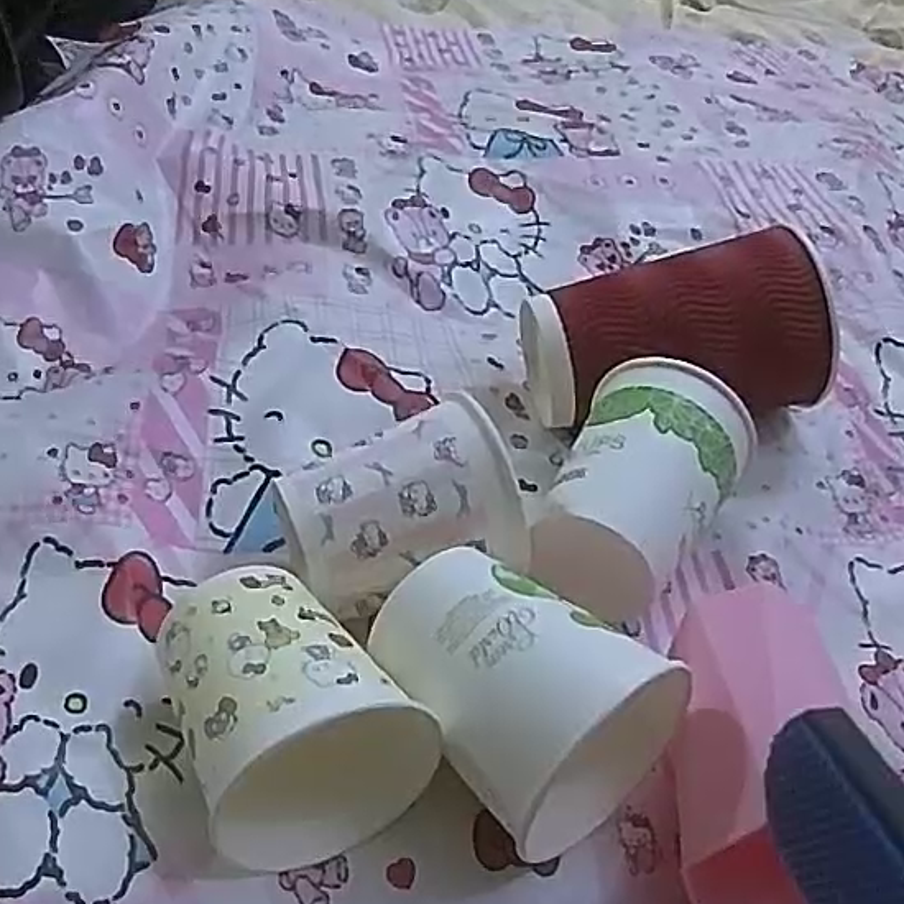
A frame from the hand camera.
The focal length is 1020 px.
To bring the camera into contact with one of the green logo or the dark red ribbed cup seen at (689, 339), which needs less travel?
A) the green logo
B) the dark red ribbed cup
A)
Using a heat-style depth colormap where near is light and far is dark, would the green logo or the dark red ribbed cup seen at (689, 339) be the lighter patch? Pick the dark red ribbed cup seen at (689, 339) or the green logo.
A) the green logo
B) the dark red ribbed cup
A)
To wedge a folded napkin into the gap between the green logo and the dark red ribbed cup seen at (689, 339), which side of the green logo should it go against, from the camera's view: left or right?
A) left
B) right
B)
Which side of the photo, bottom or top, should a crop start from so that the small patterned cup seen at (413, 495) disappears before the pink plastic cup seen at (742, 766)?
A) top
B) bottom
A)
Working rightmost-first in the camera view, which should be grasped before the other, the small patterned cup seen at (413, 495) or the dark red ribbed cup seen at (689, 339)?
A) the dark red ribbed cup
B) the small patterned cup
A)
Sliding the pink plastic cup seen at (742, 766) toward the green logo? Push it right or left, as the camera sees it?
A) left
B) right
A)
